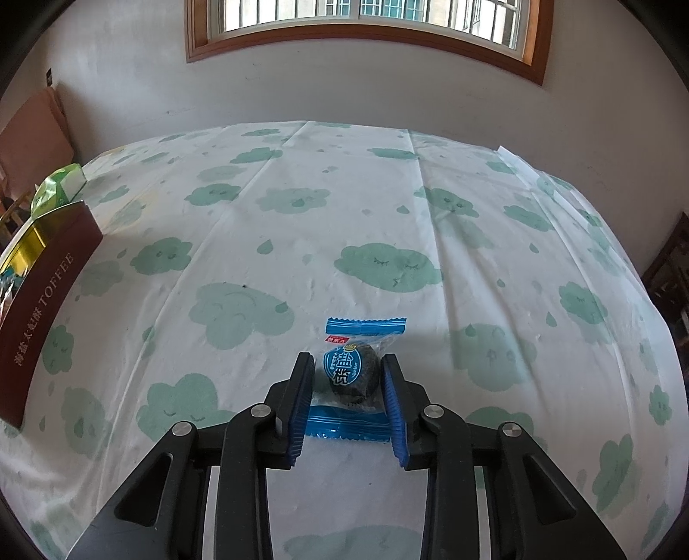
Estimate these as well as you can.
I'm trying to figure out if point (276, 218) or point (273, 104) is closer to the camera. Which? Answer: Point (276, 218).
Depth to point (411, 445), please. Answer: 66 mm.
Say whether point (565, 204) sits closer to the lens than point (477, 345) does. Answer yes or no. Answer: No.
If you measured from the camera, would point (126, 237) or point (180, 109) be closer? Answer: Point (126, 237).
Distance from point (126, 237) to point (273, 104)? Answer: 1033 mm.
